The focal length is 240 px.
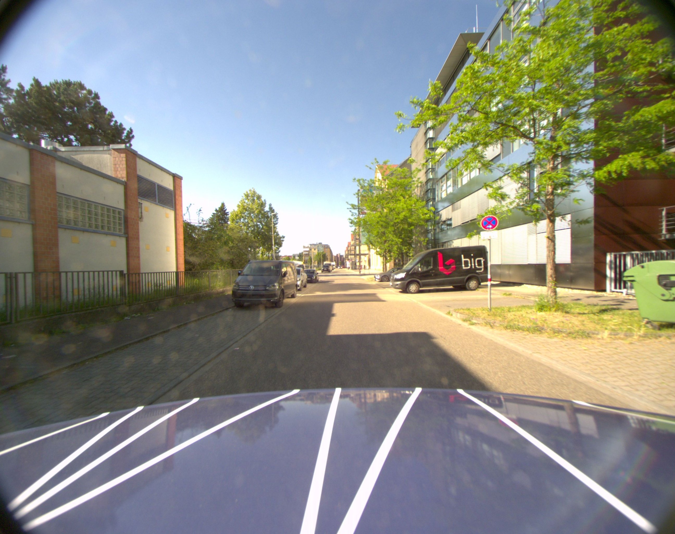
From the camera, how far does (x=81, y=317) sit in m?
6.22

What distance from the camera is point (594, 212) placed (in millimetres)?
9525

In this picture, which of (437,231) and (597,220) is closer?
(597,220)

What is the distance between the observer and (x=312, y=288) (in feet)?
63.6

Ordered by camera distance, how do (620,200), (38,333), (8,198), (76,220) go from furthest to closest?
(620,200) > (76,220) > (8,198) > (38,333)

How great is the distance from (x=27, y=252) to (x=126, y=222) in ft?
10.4

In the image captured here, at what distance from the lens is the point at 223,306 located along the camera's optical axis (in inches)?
404

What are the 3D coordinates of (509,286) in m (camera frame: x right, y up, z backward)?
(10.02, -1.02, -13.93)

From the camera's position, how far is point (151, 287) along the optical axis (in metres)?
10.4

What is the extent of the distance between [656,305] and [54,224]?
14704mm

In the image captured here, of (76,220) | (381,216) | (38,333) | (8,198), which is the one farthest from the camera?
(381,216)

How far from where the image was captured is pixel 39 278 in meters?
6.47

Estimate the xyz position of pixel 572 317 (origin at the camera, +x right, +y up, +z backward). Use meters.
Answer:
(6.45, -1.31, -6.56)

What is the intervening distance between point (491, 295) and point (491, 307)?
11.4ft

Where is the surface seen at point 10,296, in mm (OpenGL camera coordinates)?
(-6705, -547, -4844)

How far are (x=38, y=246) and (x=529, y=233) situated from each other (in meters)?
19.7

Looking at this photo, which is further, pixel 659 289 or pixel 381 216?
pixel 381 216

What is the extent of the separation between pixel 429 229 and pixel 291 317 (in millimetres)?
22620

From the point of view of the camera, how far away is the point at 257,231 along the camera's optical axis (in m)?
36.4

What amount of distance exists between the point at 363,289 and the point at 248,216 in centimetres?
2628

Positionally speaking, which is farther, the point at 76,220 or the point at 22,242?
the point at 76,220

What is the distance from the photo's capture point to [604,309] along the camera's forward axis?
7.17 m

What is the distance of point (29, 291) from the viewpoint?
633 centimetres
